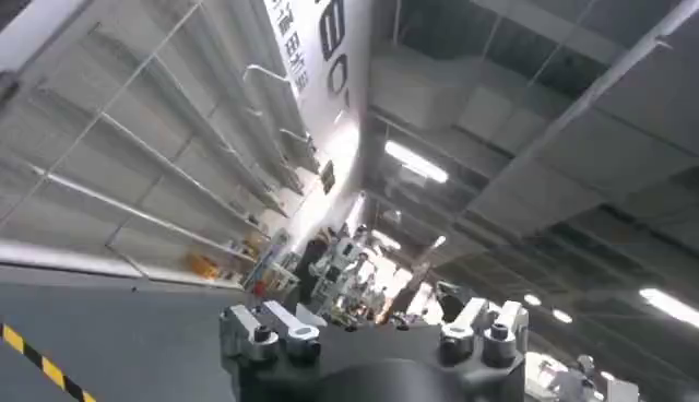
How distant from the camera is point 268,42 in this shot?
206.2 cm

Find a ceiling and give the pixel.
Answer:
(524, 131)

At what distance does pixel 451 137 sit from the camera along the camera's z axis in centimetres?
491.5

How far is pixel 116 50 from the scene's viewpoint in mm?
1503

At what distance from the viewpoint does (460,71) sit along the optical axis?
3979mm

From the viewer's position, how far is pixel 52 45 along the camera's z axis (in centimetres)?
129.5

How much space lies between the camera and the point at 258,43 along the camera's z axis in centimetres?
210.2

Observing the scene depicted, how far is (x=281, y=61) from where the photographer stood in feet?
7.27

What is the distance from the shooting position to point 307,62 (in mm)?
3048
